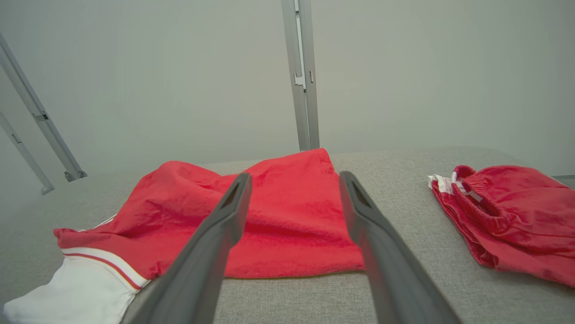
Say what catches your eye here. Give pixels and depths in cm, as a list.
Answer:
- garment (269, 211): 27.7 cm

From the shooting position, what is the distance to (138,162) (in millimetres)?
887

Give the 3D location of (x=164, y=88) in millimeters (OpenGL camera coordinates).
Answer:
(-410, 242, -738)

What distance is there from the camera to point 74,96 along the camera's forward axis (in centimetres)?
78.0

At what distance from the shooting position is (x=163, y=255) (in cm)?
26.0

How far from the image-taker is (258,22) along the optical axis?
62.3 cm

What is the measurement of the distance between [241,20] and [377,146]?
0.580 m

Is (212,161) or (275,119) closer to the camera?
(275,119)

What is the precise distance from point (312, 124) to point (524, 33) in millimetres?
639

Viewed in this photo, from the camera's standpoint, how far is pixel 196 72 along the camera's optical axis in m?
0.703

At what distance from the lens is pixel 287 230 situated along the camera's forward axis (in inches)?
10.36

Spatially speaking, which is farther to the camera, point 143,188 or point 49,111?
point 49,111

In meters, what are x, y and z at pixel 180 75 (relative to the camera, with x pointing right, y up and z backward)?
(-0.344, 0.276, -0.714)

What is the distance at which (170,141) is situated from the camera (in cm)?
82.9

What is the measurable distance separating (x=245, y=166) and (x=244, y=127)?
0.330m

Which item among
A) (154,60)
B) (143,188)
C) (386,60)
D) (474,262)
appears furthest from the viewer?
(154,60)

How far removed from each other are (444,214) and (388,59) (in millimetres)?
521

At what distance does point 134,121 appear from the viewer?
0.805 m
